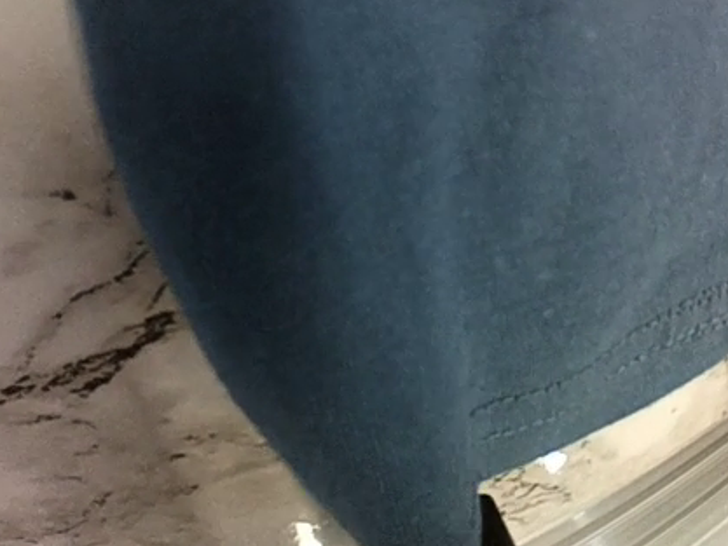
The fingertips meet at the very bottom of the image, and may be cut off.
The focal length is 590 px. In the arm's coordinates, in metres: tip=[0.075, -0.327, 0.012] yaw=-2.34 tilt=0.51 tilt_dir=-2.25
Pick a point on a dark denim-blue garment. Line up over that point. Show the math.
Dark denim-blue garment: pixel (494, 84)
Spot straight below the gripper: (437, 505)
Offset right in the image ~ 0.009 m
Offset up in the image ~ 0.073 m
Image right, in the arm's axes = (cos(yaw), sin(yaw)) = (cos(-2.34), sin(-2.34)) = (-0.696, -0.718)
Image up, in the arm's axes = (-sin(yaw), cos(yaw)) = (0.718, -0.696)
Move = offset right * image right + offset up * image up = 0.009 * (-0.696, -0.718) + 0.073 * (0.718, -0.696) = (0.046, -0.057) m
Target = tip + move = (0.075, -0.327) + (0.046, -0.057) = (0.121, -0.384) m
Length of the move = sqrt(0.046**2 + (-0.057)**2) = 0.073 m
Lined up before moving (within 0.02 m)? 0.073 >= 0.02, so no
